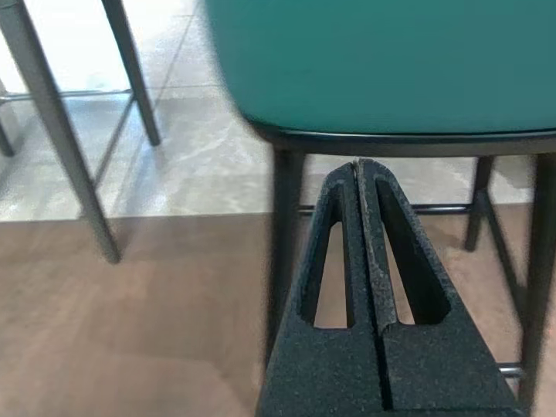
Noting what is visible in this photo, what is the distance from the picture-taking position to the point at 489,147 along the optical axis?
40.0cm

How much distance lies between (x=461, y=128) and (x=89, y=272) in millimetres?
880

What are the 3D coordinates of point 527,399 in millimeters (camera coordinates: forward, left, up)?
(695, -362, -279)

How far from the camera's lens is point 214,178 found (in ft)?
4.11

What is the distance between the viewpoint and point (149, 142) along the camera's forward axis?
1388 mm

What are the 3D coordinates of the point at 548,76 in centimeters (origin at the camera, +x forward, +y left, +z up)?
(33.6, -19.4, 9.4)

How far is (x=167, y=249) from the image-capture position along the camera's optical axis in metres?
1.09

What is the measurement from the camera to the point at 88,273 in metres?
1.05

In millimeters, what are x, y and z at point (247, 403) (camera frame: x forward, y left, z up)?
(824, 49, -320)

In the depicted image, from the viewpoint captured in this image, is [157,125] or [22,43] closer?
[22,43]

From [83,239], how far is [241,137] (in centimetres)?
49.3

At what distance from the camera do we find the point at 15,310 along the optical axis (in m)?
1.00

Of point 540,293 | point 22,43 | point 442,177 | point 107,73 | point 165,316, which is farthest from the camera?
point 107,73

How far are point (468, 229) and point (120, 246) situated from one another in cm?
73.6

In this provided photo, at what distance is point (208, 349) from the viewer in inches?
35.64

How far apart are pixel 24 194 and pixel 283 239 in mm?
947

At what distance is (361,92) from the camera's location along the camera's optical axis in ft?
1.18

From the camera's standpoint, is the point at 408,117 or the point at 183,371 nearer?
the point at 408,117

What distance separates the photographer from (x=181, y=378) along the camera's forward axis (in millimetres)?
868

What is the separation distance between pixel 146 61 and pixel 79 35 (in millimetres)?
385

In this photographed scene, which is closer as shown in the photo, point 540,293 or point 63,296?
point 540,293

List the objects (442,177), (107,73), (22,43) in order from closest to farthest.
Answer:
(22,43), (442,177), (107,73)

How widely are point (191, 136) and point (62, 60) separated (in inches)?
29.24
